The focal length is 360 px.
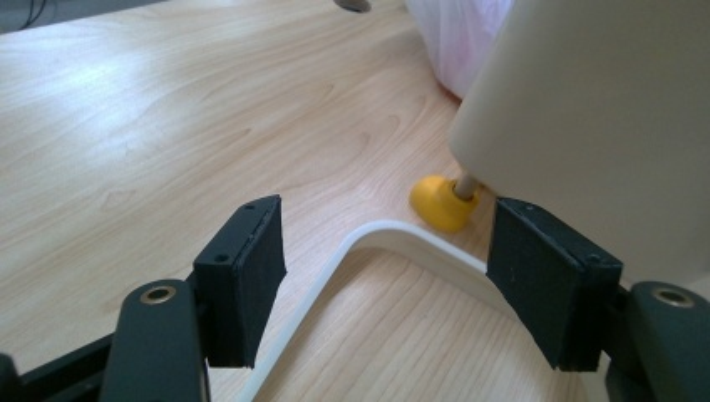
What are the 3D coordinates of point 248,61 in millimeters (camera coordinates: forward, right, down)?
(327, -94, -126)

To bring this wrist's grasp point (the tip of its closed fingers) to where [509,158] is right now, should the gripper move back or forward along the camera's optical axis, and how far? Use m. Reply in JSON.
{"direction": "forward", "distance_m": 0.064}

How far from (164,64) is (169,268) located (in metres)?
0.19

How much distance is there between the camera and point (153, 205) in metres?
0.22

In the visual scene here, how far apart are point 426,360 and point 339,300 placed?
5.9cm

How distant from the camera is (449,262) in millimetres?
216

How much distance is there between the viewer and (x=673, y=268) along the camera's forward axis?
158 mm

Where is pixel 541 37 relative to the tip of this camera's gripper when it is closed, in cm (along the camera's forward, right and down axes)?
(2.7, 6.3, -7.0)

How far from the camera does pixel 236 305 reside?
68 millimetres

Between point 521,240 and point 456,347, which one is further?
point 456,347

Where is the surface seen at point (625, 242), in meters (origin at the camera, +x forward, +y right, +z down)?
(0.163, 0.124, 0.019)

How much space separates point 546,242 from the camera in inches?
3.10

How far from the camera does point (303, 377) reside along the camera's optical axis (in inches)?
7.16

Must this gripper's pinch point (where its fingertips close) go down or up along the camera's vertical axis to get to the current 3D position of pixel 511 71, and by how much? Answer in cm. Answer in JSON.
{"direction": "up", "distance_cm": 6.2}

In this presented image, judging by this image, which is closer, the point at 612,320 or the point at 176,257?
the point at 612,320

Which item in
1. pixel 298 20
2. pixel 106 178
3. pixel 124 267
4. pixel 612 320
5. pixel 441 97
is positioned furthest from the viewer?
pixel 298 20

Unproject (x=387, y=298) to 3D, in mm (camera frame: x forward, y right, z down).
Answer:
(218, 21, 59)

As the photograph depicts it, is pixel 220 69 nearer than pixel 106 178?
No

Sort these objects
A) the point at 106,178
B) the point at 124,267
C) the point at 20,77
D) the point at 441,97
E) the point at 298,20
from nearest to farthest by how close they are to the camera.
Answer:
the point at 124,267, the point at 106,178, the point at 20,77, the point at 441,97, the point at 298,20

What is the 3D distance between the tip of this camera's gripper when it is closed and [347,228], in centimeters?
13.0

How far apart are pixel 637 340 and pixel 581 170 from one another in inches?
4.56

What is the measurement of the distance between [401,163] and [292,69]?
138 millimetres

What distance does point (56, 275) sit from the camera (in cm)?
18.4

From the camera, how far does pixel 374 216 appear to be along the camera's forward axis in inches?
9.97

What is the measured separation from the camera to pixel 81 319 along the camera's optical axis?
0.574 ft

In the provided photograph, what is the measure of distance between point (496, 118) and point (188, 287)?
0.500 feet

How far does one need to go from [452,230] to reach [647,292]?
0.19m
